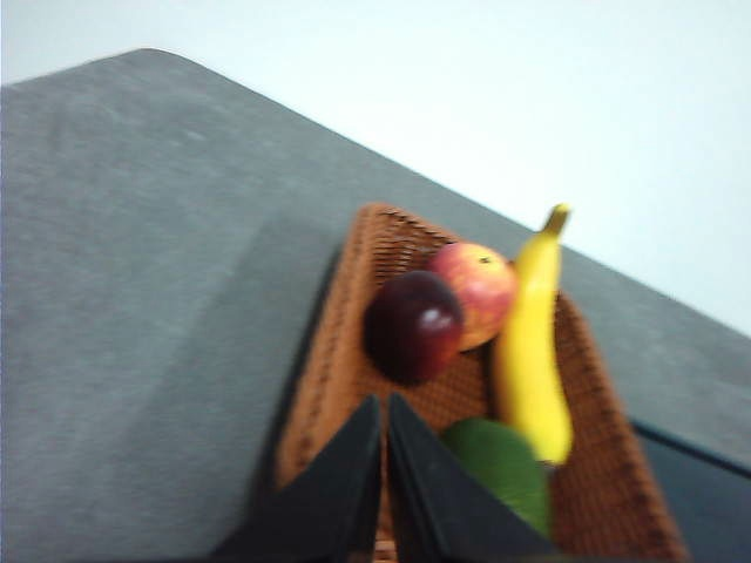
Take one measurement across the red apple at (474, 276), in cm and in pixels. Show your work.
Actual span ≈ 6.9 cm
Endpoints: (462, 242), (496, 333)
Span in pixels = √((496 - 462)² + (333 - 242)²) = 97 px
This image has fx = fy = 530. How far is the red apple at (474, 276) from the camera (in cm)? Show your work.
Distance from the camera = focal length × actual span / span in pixels = 530 × 6.9 / 97 = 37.7 cm
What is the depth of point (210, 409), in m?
0.26
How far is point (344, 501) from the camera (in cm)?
7.8
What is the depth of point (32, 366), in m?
0.23
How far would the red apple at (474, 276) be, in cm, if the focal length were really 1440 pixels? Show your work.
Distance from the camera = focal length × actual span / span in pixels = 1440 × 6.9 / 97 = 102.4 cm
